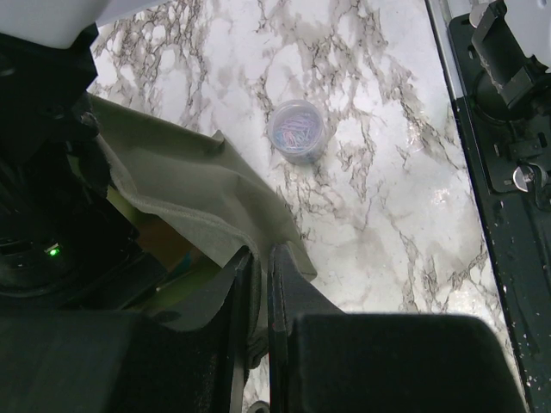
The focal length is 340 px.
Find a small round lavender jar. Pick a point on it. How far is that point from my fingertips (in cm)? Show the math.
Where the fingertips would meet: at (262, 253), depth ≈ 14.9 cm
Small round lavender jar: at (297, 129), depth ≈ 35.8 cm
Forward = object depth - fingertip depth = 35.8 - 14.9 = 20.9 cm
Right of the fingertips ≈ 2.7 cm
Down from the fingertips ≈ -10.5 cm
Straight-line distance = √(forward² + right² + down²) = √(20.9² + 2.7² + (-10.5)²) = 23.5 cm
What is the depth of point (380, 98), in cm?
38.7
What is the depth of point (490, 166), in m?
0.35
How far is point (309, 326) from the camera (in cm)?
3.3
